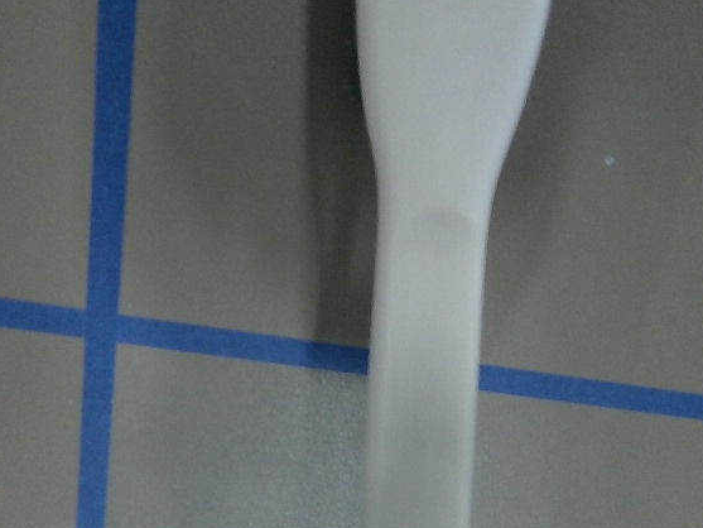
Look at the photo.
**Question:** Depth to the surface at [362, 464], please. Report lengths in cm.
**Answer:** Approx. 20.7cm

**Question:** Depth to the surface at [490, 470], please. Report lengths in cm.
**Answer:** Approx. 21.2cm

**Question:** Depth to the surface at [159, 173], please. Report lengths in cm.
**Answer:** Approx. 17.4cm

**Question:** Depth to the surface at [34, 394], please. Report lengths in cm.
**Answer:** Approx. 19.5cm

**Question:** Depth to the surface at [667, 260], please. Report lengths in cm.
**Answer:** Approx. 18.9cm

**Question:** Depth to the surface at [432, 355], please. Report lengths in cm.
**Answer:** Approx. 10.7cm

